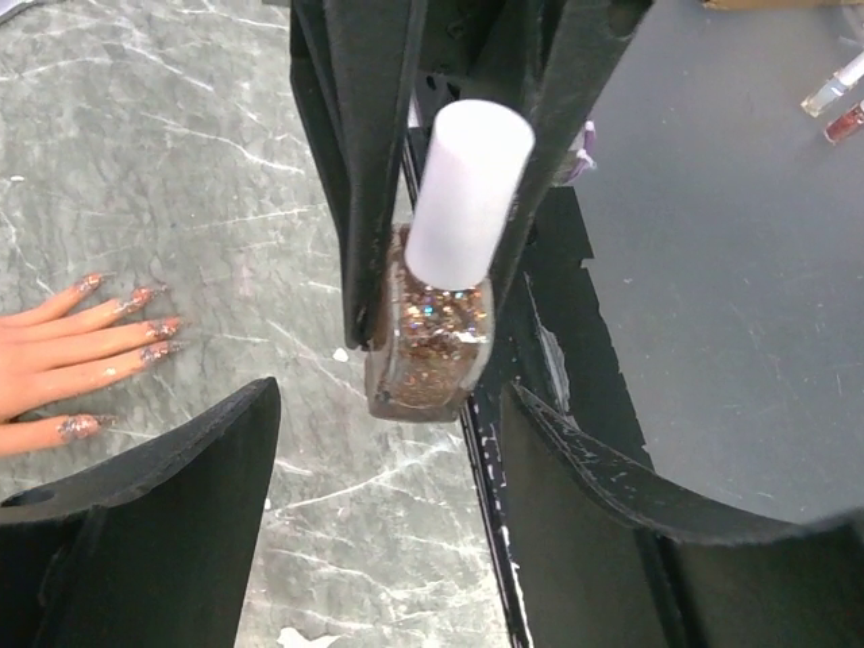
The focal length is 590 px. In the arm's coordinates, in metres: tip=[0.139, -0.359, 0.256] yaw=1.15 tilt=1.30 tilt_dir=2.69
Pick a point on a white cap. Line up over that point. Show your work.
White cap: at (479, 135)
Going straight down, the gripper lands at: (389, 396)
Offset right in the picture: about 0.007 m
Offset up in the picture: about 0.019 m
Picture right, in the arm's axes = (cos(yaw), sin(yaw)) = (cos(1.15), sin(1.15)) = (0.408, 0.913)
Picture up, in the arm's axes = (-sin(yaw), cos(yaw)) = (-0.913, 0.408)
Move = offset right * picture right + offset up * picture up = 0.007 * (0.408, 0.913) + 0.019 * (-0.913, 0.408) = (-0.014, 0.014) m
Goal = tip + move = (0.139, -0.359) + (-0.014, 0.014) = (0.125, -0.345) m
Length of the move = sqrt((-0.014)^2 + 0.014^2) = 0.01980 m
Already lined up (within 0.02 m)? 0.01980 < 0.02, so yes
